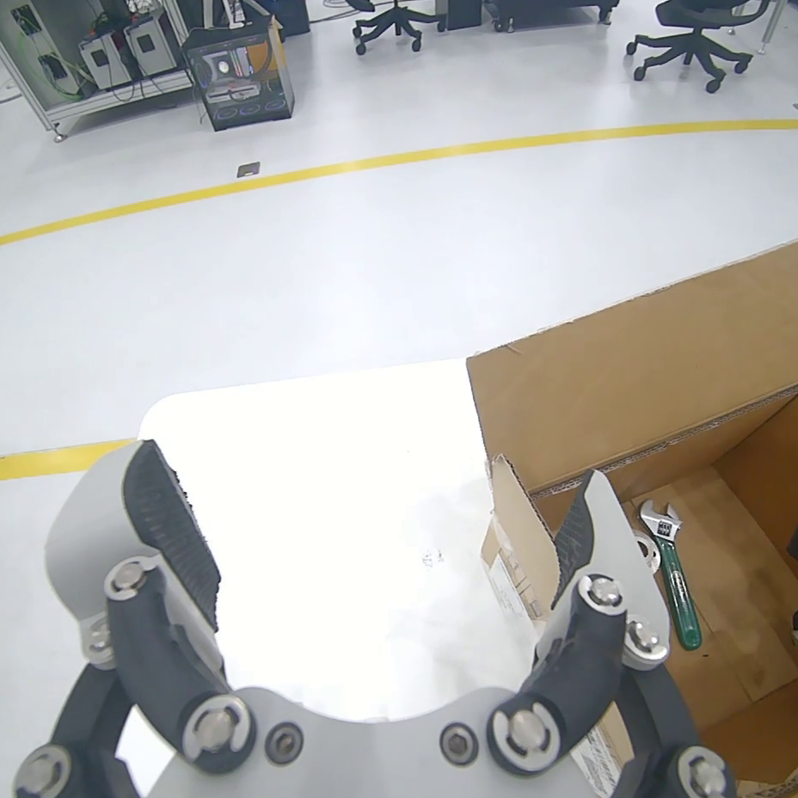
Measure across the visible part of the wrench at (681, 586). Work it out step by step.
Actual size ≈ 13.5 cm
Opposite edges: (658, 513), (699, 644)
Size in pixels = sqrt((699 - 658)^2 + (644 - 513)^2) = 137 px
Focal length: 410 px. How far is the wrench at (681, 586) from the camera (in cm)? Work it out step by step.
Depth = focal length * actual size / size in pixels = 410 * 13.5 / 137 = 40.4 cm
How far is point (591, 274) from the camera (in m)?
1.464
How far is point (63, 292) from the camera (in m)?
1.722
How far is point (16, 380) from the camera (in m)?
1.519
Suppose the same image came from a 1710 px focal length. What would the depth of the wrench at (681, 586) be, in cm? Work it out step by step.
Depth = focal length * actual size / size in pixels = 1710 * 13.5 / 137 = 168.5 cm
